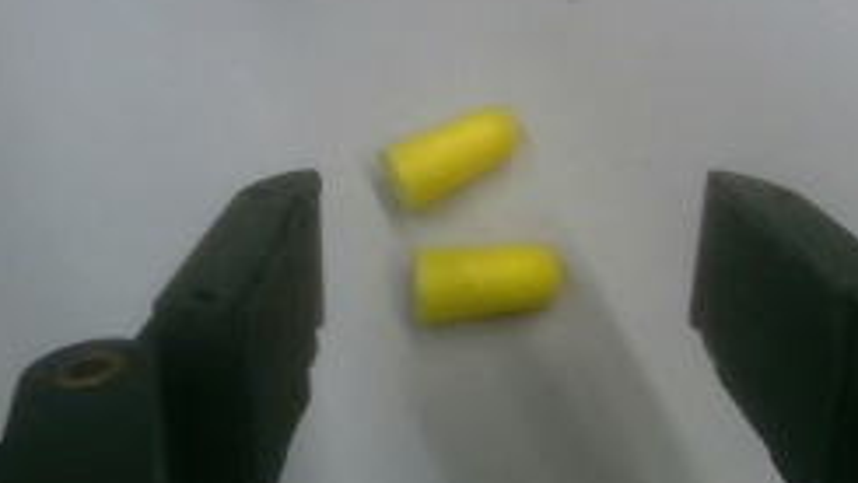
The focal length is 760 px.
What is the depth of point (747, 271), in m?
0.086
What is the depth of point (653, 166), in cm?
14.1
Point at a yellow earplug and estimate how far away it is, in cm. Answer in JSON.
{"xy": [474, 281], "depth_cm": 12.1}
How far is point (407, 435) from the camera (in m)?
0.123
